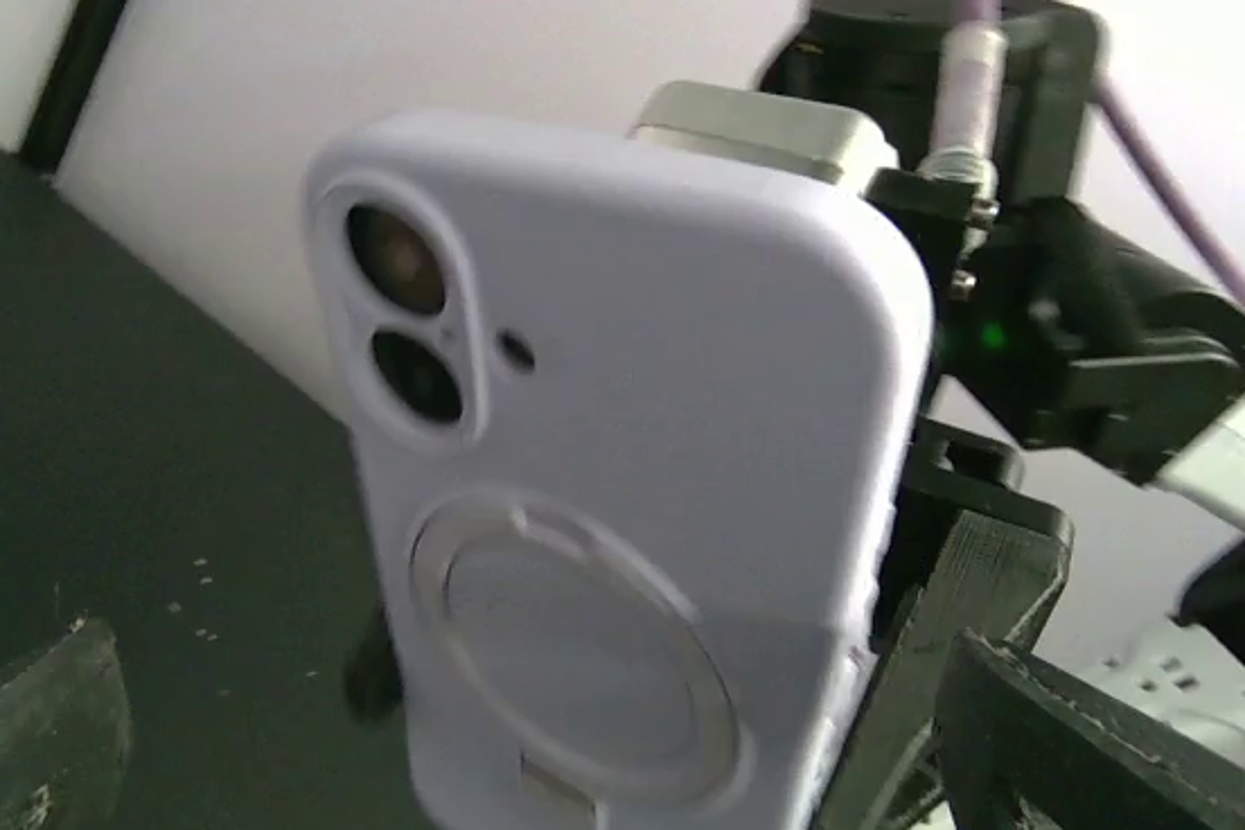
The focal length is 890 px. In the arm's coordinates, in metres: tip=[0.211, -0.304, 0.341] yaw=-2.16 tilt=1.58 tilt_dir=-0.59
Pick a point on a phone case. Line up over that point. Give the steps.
Phone case: pixel (630, 553)
Going straight down, the gripper lands at: (531, 686)
Offset right in the image ≈ 0.007 m
Offset up in the image ≈ 0.016 m
Image right, in the arm's axes = (cos(yaw), sin(yaw)) = (cos(-2.16), sin(-2.16)) = (-0.556, -0.831)
Image up, in the arm's axes = (-sin(yaw), cos(yaw)) = (0.831, -0.556)
Move = offset right × image right + offset up × image up = 0.007 × (-0.556, -0.831) + 0.016 × (0.831, -0.556) = (0.009, -0.015) m
New position = tip + move = (0.211, -0.304) + (0.009, -0.015) = (0.220, -0.319) m
Distance to move = √(0.009² + (-0.015)²) = 0.017 m
Already lined up (within 0.02 m)? 0.017 < 0.02, so yes
